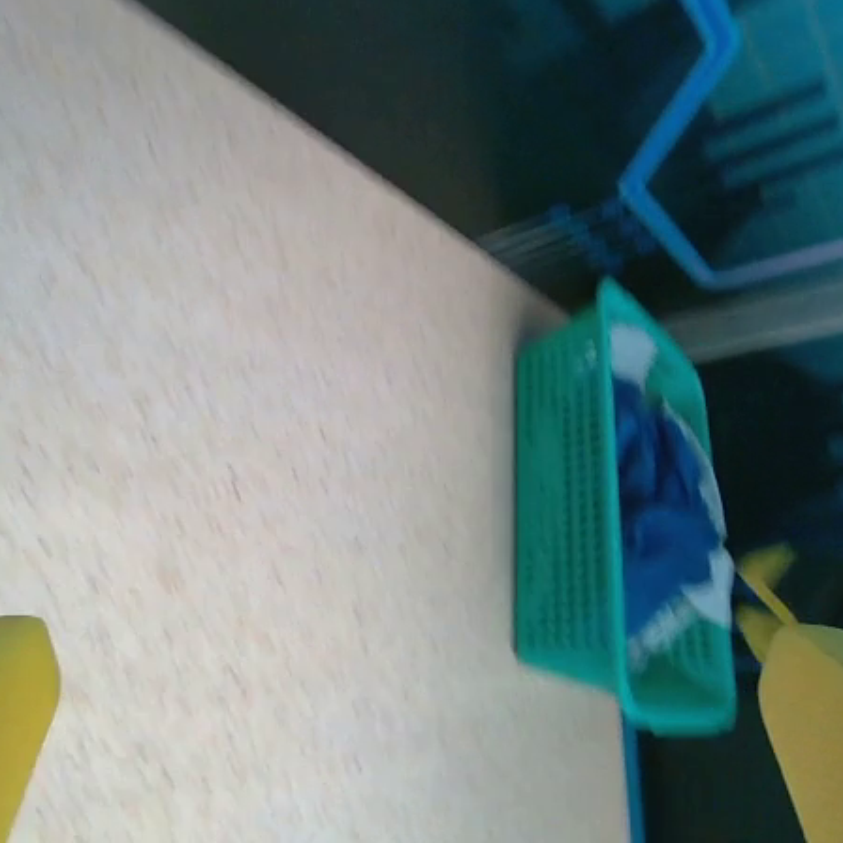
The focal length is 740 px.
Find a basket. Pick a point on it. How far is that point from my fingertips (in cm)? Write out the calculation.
Where the fingertips would meet: at (407, 659), depth ≈ 9.3 cm
Basket: at (571, 631), depth ≈ 54.5 cm
Ahead = object depth − fingertip depth = 54.5 − 9.3 = 45.2 cm
Right of the fingertips ≈ 12.9 cm
Down from the fingertips ≈ 14.5 cm
Total distance = √(ahead² + right² + down²) = √(45.2² + 12.9² + 14.5²) = 49.2 cm
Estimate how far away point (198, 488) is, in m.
0.384
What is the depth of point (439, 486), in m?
0.554
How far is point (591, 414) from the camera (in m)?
0.585
